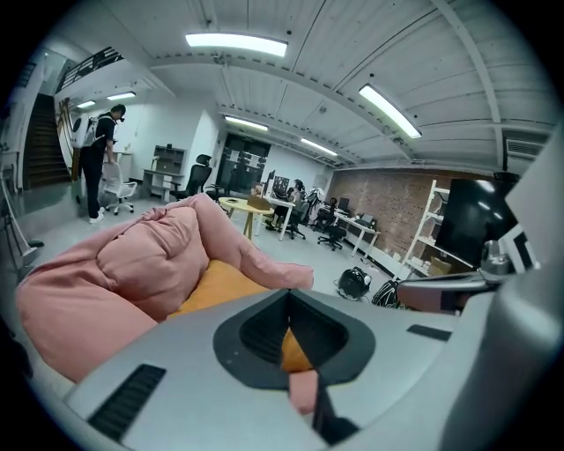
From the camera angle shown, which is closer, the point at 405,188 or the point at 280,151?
the point at 405,188

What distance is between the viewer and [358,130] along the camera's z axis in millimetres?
2485

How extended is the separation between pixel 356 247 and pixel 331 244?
0.58 meters

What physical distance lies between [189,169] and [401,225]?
5.04 meters

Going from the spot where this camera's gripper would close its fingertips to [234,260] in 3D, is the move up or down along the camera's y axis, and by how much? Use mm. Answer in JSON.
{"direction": "down", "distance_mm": 95}

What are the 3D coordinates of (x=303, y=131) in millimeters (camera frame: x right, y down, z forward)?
(549, -2719, 3402)

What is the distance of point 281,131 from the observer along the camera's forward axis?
3821mm

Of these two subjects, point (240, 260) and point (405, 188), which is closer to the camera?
point (240, 260)

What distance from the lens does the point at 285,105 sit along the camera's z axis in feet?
7.79

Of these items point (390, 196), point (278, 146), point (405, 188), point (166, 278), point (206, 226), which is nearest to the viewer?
point (166, 278)

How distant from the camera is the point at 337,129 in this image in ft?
9.07

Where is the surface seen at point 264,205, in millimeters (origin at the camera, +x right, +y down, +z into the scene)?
(-189, -182, 1249)

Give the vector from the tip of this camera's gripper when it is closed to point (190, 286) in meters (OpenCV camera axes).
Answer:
(-0.227, 0.091, 0.146)

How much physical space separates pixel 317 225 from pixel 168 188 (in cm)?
420.4

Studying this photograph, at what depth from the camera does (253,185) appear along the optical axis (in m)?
1.24

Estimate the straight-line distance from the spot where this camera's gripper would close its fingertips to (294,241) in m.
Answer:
2.63

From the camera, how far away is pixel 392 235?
2574 mm

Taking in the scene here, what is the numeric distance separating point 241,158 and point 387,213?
480.9 cm

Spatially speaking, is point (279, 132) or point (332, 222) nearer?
point (332, 222)

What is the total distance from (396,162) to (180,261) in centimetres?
430.0

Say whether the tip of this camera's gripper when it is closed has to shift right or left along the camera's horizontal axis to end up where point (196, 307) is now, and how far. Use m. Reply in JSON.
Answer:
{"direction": "left", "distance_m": 0.161}

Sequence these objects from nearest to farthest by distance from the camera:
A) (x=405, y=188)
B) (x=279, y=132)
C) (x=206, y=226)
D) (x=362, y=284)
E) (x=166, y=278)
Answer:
(x=166, y=278)
(x=206, y=226)
(x=362, y=284)
(x=405, y=188)
(x=279, y=132)

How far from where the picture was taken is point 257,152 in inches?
172.65

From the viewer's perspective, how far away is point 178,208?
1.092ft

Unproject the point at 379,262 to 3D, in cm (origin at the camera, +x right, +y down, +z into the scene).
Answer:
(223.5, 90.6, 270.0)

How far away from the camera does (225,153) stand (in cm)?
419.6

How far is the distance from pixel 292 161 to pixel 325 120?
212.5 cm
